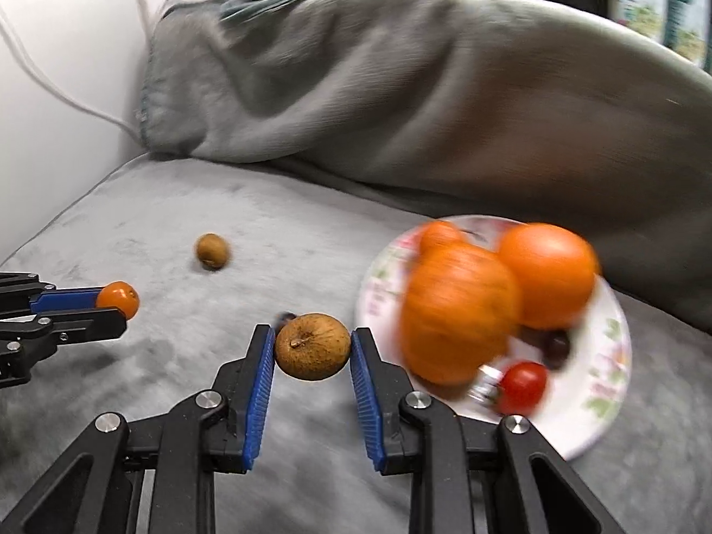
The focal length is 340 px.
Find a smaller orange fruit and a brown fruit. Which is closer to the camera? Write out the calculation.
Smaller orange fruit: at (116, 294), depth ≈ 16.9 cm
Brown fruit: at (312, 346), depth ≈ 11.0 cm
Compare the depths: 11.0 < 16.9
Answer: brown fruit
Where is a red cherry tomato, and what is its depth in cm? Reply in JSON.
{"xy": [523, 380], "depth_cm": 13.6}
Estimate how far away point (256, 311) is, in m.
0.230
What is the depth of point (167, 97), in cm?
38.0
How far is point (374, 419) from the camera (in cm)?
7.6
